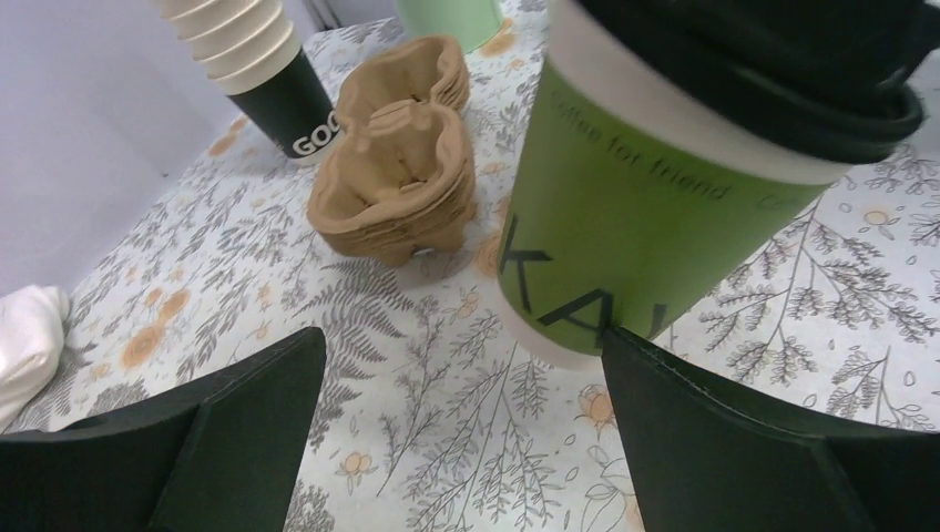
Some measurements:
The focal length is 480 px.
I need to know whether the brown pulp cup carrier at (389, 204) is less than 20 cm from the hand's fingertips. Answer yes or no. Yes.
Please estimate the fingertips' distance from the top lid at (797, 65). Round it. About 10 cm.
